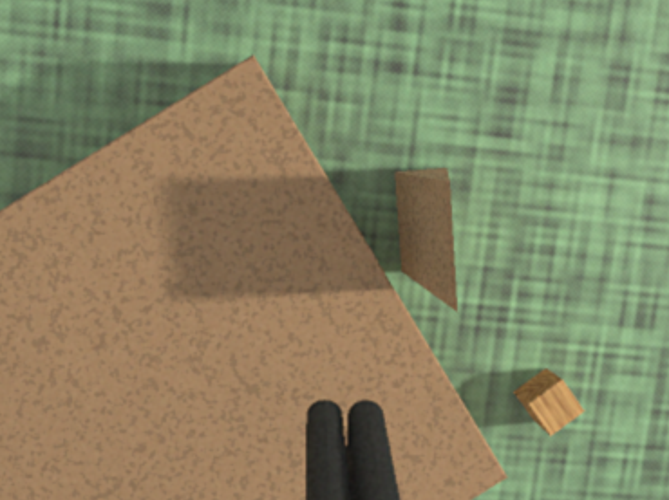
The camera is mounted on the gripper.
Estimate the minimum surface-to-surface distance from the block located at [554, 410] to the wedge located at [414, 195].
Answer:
67 millimeters
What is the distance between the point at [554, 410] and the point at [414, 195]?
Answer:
124 millimeters
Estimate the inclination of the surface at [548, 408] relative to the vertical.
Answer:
89 deg
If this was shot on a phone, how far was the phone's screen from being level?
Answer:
11 deg
